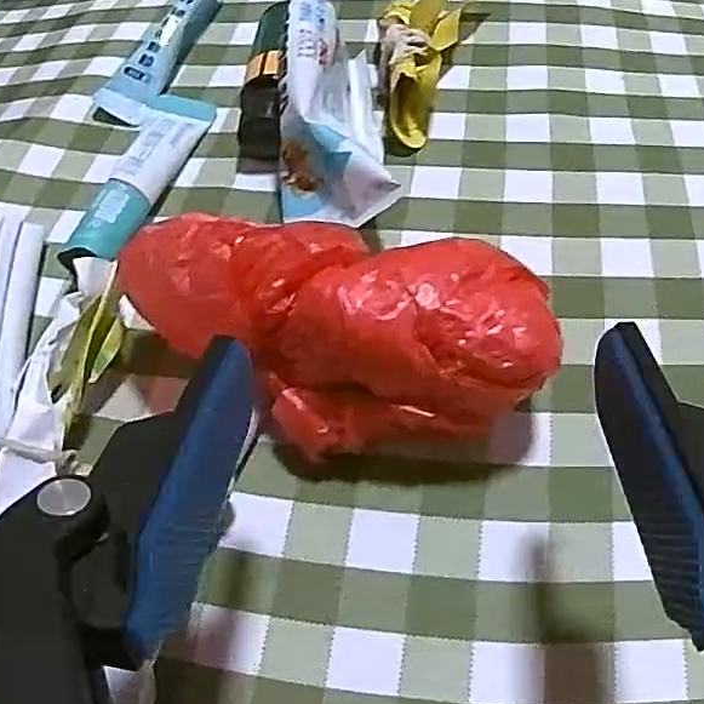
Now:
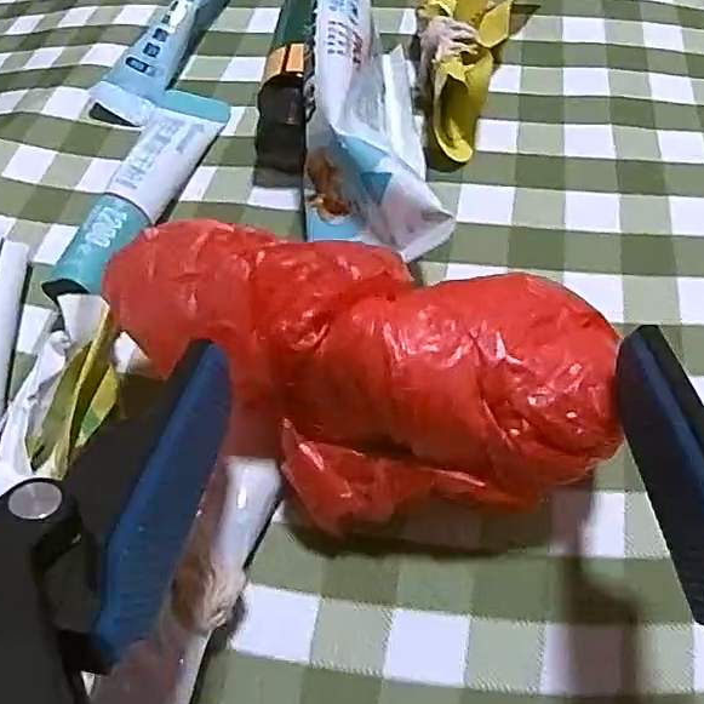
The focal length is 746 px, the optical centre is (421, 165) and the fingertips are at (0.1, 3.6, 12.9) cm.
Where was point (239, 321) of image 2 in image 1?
[225, 294]
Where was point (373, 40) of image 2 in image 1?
[339, 47]
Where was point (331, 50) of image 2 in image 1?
[301, 53]
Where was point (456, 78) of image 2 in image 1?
[409, 76]
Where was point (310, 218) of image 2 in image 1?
[285, 196]
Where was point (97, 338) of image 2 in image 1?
[106, 293]
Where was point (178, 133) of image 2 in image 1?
[171, 130]
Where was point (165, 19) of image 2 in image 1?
[157, 34]
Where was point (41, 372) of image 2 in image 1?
[59, 323]
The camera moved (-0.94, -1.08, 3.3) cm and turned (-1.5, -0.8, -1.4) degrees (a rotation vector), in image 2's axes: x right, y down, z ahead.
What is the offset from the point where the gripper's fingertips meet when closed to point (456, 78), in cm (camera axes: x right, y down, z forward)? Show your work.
Match in image 1: (409, 76)
Lens distortion: small
With the camera's turn undone = (409, 76) rotated by (1.5, 0.8, 1.4) degrees = (422, 56)
Shift in x = 422 − 456 = -34 px
Pixels from centre = 422 − 421 = 1 px
Depth = (focal length × move right − pixels from centre × move ahead) / shift = (746 × (-0.94) − 1 × 3.3) / (-34) = (-701.24 − 3.3) / (-34) = -704.54 / (-34) = 20.7 cm
Right of the camera = (x − centre x) × depth / focal length = (456 − 421) × 20.7 / 746 = 1.0 cm
Down from the camera = (y − centre y) × depth / focal length = (78 − 165) × 20.7 / 746 = -2.4 cm
From the fingertips = (right, down, depth) − fingertips = (1.0, -2.4, 20.7) − (0.1, 3.6, 12.9) = (0.9, -6.0, 7.8) cm
Between the fingers? no
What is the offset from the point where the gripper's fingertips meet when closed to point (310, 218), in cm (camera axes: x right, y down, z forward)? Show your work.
Match in image 1: (285, 196)
Lens distortion: small
With the camera's turn undone = (285, 196) rotated by (1.5, 0.8, 1.4) degrees = (295, 173)
Shift in y = 173 − 218 = -45 px
Pixels from centre = 173 − 165 = 8 px
Depth = (focal length × move down − pixels from centre × move ahead) / shift = (746 × (-1.08) − 8 × 3.3) / (-45) = (-805.68 − 26.4) / (-45) = -832.08 / (-45) = 18.5 cm
Right of the camera = (x − centre x) × depth / focal length = (310 − 421) × 18.5 / 746 = -2.8 cm
Down from the camera = (y − centre y) × depth / focal length = (218 − 165) × 18.5 / 746 = 1.3 cm
From the fingertips = (right, down, depth) − fingertips = (-2.8, 1.3, 18.5) − (0.1, 3.6, 12.9) = (-2.9, -2.3, 5.6) cm
Between the fingers? no
